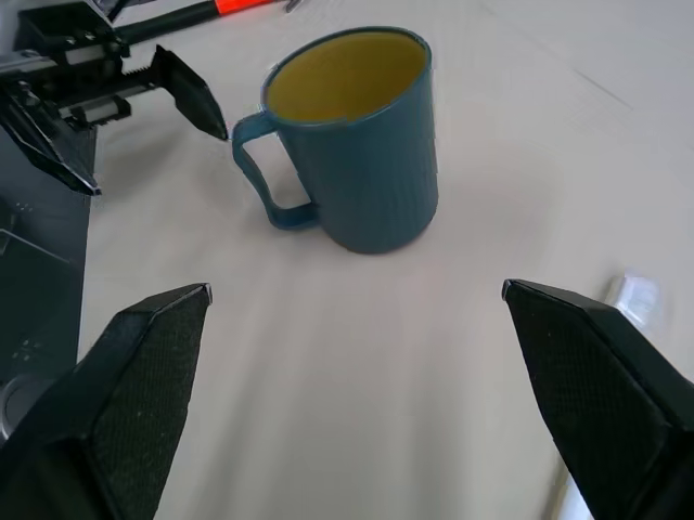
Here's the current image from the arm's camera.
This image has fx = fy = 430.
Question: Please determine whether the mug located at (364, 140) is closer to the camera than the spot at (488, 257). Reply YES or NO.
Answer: YES

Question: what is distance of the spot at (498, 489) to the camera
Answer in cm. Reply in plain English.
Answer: Its depth is about 16.4 centimetres.

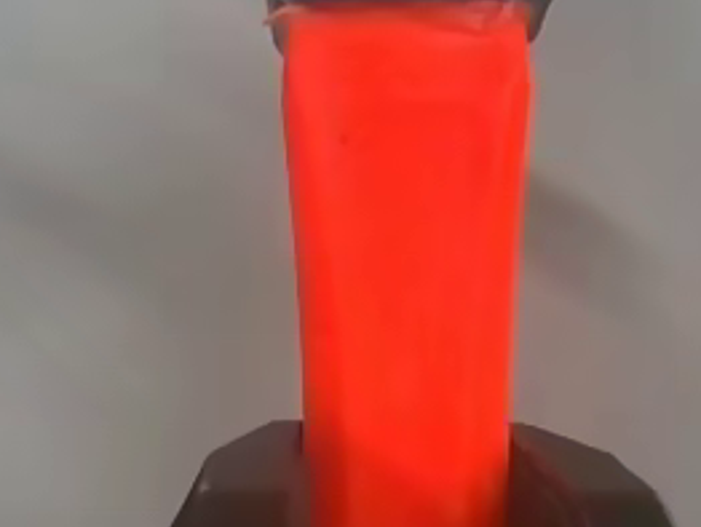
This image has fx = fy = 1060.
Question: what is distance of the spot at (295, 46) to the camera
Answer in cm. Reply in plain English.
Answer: Its depth is about 8.8 centimetres.

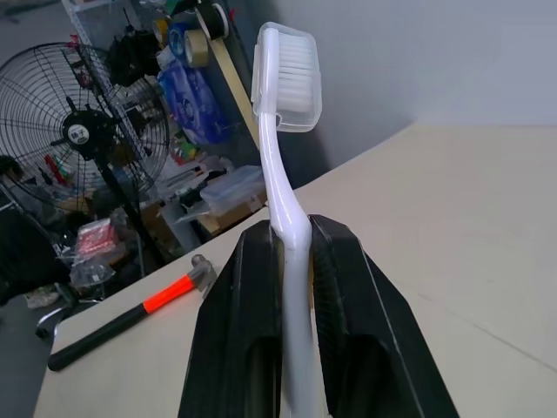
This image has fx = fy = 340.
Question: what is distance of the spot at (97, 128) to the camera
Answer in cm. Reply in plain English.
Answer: Its depth is about 111.8 centimetres.

